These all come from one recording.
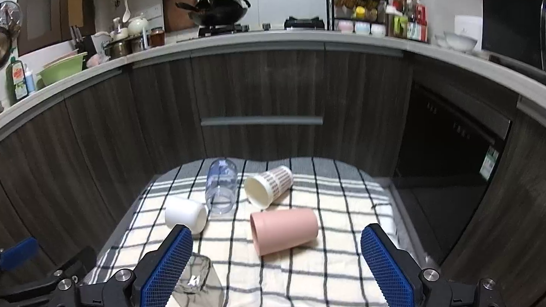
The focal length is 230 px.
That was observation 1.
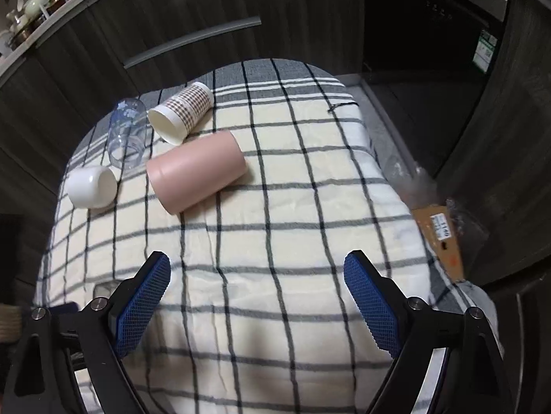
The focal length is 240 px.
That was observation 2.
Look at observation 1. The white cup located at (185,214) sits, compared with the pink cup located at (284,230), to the left in the photo.
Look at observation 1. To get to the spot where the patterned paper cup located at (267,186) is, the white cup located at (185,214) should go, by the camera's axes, 14.8 centimetres to the right, 4.8 centimetres up and 6.1 centimetres forward.
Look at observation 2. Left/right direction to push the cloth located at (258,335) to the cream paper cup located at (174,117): left.
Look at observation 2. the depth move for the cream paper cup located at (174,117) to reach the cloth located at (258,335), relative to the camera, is closer
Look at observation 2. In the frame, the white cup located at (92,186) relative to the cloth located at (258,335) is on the left.
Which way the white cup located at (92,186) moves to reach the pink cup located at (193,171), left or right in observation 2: right.
